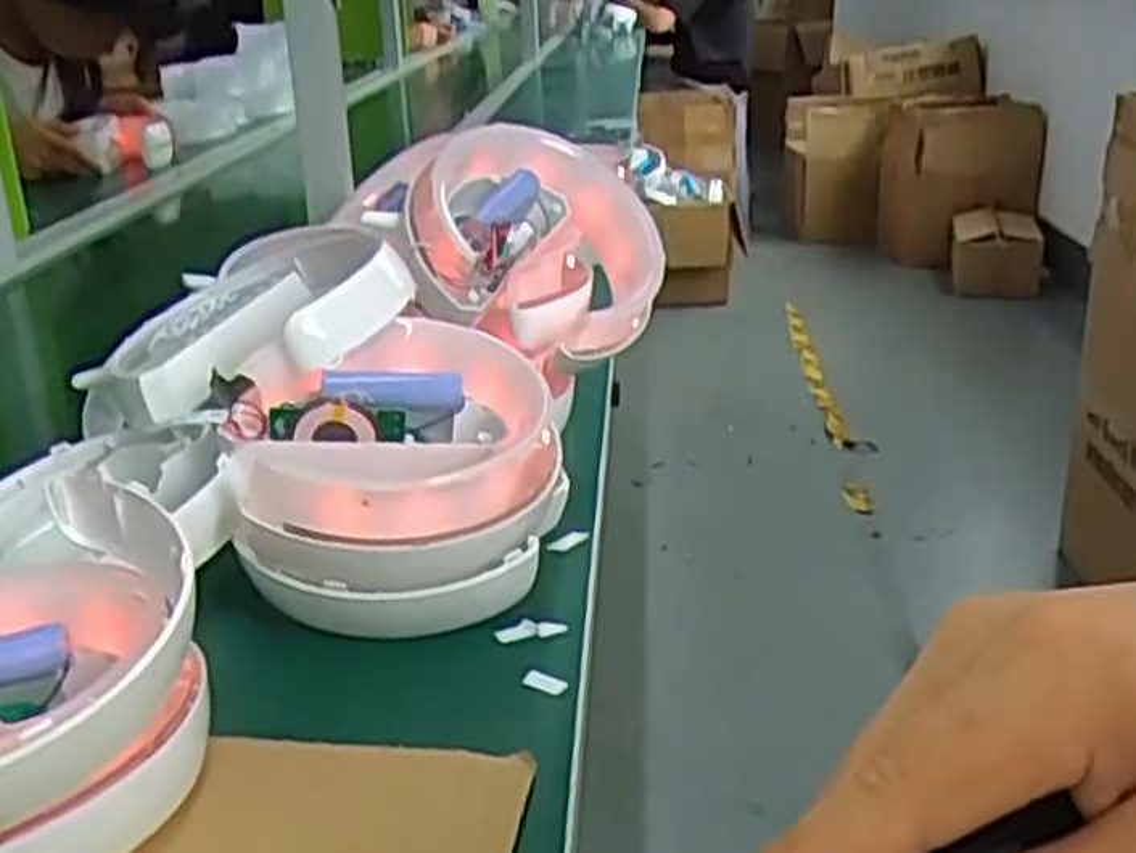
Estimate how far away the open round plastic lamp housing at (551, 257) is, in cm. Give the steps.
Opposite edges: (413, 242), (662, 242)
True size ≈ 14.5 cm
Size in pixels = 662 − 413 = 249 px
Focal length ≈ 1210 px
Depth = focal length × true size ÷ size in pixels = 1210 × 14.5 ÷ 249 = 70.5 cm
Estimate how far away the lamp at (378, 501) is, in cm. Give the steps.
Opposite edges: (222, 477), (567, 477)
True size ≈ 15.3 cm
Size in pixels = 567 − 222 = 345 px
Depth = focal length × true size ÷ size in pixels = 1210 × 15.3 ÷ 345 = 53.7 cm
